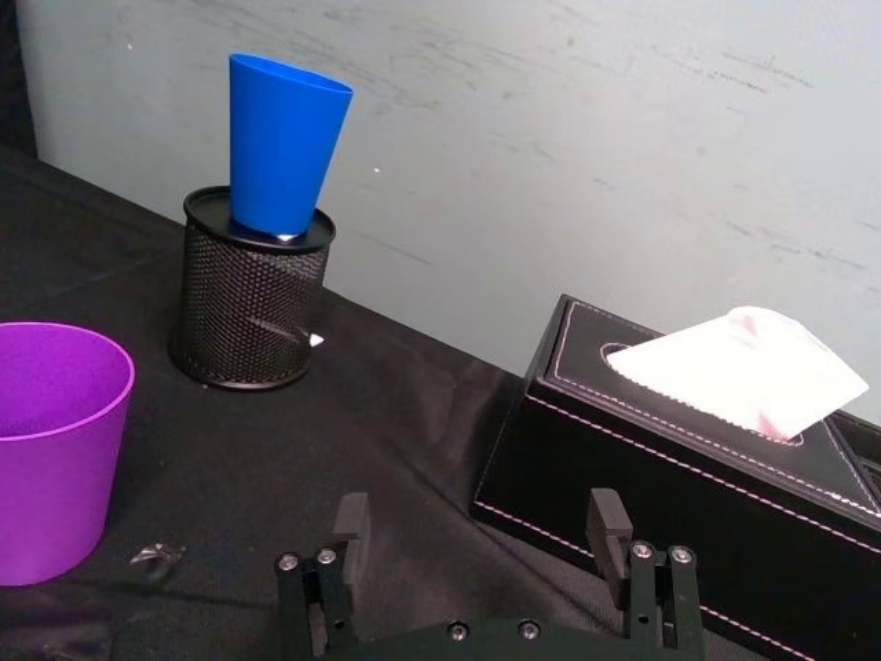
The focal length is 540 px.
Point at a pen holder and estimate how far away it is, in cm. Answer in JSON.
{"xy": [252, 282], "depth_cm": 29.1}
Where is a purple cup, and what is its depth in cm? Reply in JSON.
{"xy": [65, 375], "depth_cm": 20.9}
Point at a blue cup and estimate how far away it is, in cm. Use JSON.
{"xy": [289, 109], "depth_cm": 26.1}
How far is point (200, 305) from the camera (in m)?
0.30
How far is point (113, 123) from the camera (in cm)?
81.6
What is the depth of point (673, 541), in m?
0.26
